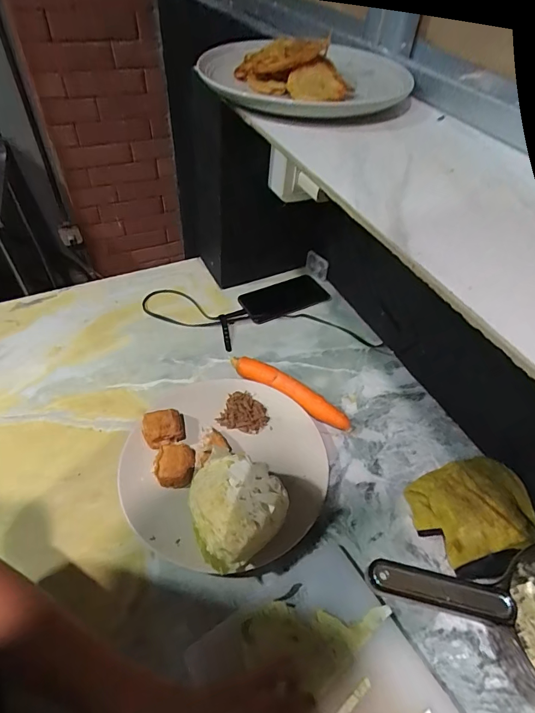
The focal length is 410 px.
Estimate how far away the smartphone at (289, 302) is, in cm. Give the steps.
Edge pixels: (244, 311), (321, 286)
True size parallel to the image plane ≈ 14.5 cm
Size in the image = √((321 - 244)² + (311 - 286)²) = 81 px
Distance from the camera = focal length × true size / size in the image = 410 × 14.5 / 81 = 73.4 cm
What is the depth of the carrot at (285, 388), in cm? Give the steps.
Edge pixels: (232, 358), (350, 425)
True size parallel to the image plane ≈ 19.6 cm
Size in the image = √((350 - 232)² + (425 - 358)²) = 136 px
Distance from the camera = focal length × true size / size in the image = 410 × 19.6 / 136 = 59.1 cm
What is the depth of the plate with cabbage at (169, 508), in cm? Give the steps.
Edge pixels: (118, 475), (329, 475)
True size parallel to the image plane ≈ 25.8 cm
Size in the image = 329 - 118 = 211 px
Distance from the camera = focal length × true size / size in the image = 410 × 25.8 / 211 = 50.1 cm
